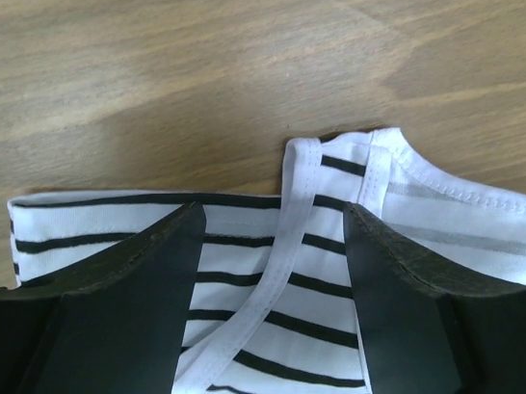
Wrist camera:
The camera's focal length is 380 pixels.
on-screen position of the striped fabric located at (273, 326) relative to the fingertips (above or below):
below
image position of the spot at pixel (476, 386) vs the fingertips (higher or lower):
lower
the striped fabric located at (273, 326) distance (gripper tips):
0.058 meters
